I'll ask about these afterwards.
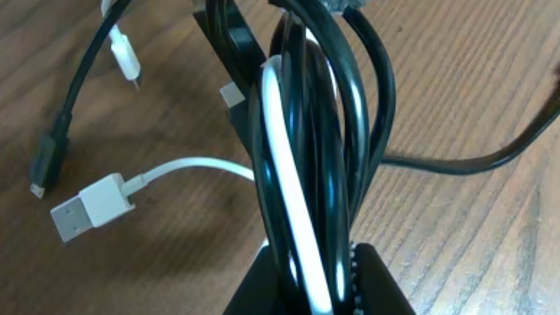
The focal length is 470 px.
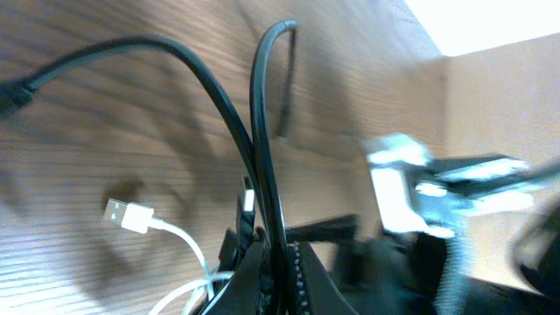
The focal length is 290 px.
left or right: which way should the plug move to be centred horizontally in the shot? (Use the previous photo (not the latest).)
right
